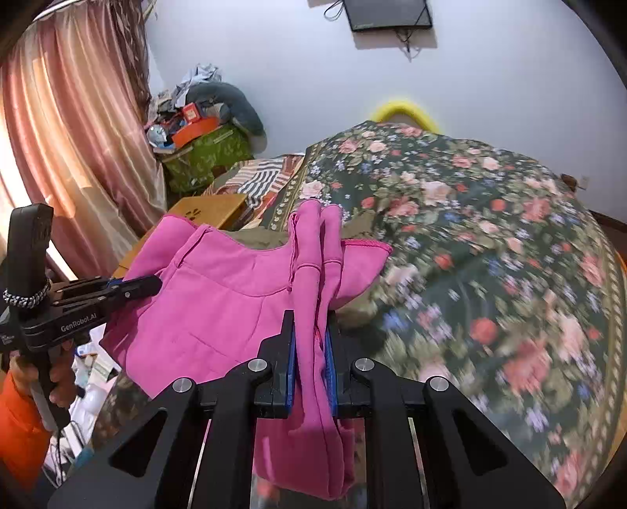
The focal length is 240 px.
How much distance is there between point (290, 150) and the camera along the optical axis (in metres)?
1.50

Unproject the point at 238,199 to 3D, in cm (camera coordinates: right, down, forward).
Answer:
(-19.9, -17.8, 67.9)

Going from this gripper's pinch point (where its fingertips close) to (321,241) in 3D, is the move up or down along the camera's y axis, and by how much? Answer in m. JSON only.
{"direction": "up", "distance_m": 0.048}

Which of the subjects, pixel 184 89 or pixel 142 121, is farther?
pixel 142 121

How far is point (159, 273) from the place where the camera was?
211mm

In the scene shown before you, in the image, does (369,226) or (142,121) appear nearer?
(369,226)

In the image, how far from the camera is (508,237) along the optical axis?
236mm

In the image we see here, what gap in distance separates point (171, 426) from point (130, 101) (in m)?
2.02

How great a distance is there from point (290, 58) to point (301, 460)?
1.55m

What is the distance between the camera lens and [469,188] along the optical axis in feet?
1.20

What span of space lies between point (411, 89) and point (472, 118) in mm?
355

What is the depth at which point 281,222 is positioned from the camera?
0.48 m

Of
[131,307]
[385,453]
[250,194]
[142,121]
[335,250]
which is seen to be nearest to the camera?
[385,453]

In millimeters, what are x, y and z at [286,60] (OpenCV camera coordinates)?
(-114, -1150, 1033)

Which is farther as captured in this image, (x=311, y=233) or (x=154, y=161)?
(x=154, y=161)

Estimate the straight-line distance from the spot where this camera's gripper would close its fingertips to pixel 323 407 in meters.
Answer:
0.05

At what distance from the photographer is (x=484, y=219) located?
0.32 m

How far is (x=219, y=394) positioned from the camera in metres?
0.06

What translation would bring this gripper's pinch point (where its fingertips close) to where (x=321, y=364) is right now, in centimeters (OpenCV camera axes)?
(0.6, 0.9, -3.1)

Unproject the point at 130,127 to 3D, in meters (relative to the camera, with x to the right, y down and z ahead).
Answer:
(-1.200, -0.912, 1.142)

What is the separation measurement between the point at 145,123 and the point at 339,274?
1993 mm

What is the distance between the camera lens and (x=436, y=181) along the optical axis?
0.39 meters

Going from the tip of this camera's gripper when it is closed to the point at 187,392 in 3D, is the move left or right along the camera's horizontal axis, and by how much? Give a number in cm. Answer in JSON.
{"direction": "left", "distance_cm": 3.8}

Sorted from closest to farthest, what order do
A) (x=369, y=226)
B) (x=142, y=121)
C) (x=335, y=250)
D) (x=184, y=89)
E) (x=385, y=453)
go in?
(x=385, y=453) → (x=335, y=250) → (x=369, y=226) → (x=184, y=89) → (x=142, y=121)

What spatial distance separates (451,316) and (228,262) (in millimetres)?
216

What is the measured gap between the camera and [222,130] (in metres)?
1.30

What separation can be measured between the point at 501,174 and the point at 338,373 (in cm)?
51.4
